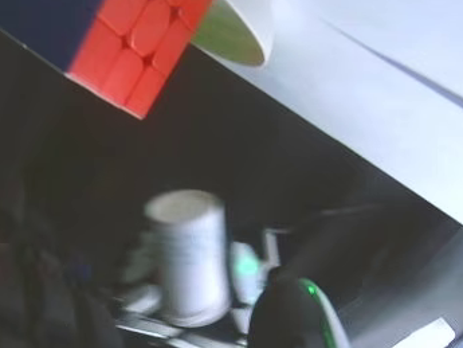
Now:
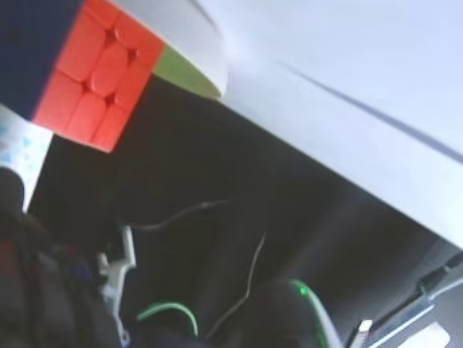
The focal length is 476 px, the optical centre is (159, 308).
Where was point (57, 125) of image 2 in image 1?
[92, 82]
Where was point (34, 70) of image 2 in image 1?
[75, 19]
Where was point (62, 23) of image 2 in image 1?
out of view
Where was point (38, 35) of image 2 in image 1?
out of view
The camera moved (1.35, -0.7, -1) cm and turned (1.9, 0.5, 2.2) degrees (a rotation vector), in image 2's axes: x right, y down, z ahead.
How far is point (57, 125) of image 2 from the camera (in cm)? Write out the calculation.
Match in image 1: (92, 82)
Lens distortion: too large to triangulate
Depth ≈ 22.0 cm
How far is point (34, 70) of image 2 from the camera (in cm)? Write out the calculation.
Match in image 1: (75, 19)
Lens distortion: too large to triangulate
Depth ≈ 19.5 cm
